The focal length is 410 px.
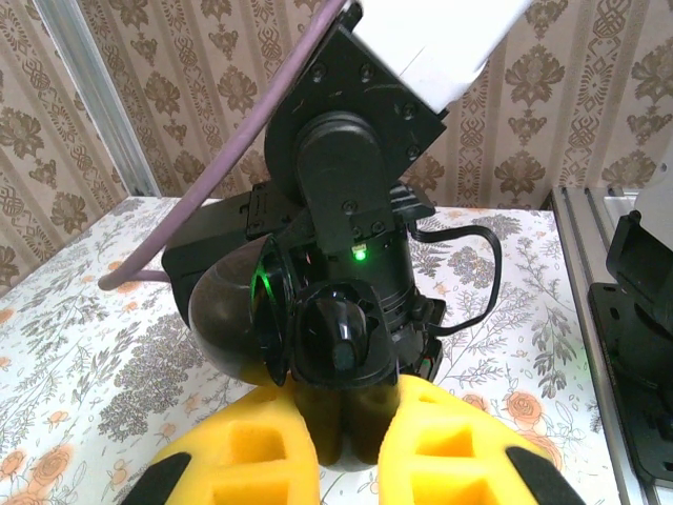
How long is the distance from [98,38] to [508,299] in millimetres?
718

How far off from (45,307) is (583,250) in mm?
667

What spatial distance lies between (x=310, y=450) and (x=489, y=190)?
0.617 m

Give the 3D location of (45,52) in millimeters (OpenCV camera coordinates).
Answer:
(-450, -307, 620)

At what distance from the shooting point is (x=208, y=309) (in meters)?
0.088

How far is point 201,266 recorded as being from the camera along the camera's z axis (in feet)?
0.676

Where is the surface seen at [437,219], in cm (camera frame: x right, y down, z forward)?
(13.5, -4.7, 56.5)

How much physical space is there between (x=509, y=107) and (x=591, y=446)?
415 mm

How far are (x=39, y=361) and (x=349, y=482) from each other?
0.367m

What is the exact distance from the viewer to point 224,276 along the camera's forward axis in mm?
92

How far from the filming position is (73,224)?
0.685 m

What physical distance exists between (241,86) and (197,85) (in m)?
0.079

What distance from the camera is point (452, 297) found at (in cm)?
44.6

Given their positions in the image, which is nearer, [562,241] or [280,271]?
[280,271]

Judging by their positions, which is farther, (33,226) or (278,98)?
(33,226)

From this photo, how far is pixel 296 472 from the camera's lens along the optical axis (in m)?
0.061

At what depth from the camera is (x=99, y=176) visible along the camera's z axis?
28.70 inches

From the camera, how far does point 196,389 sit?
1.281ft

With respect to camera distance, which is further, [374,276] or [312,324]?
[374,276]

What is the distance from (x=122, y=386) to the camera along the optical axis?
1.324 ft

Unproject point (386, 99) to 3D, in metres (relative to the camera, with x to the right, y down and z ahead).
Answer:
(0.017, -0.058, 0.154)

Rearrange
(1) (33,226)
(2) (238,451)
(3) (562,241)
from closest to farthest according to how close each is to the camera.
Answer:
(2) (238,451), (3) (562,241), (1) (33,226)

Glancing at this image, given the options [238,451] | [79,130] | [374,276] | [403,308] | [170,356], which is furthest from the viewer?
[79,130]
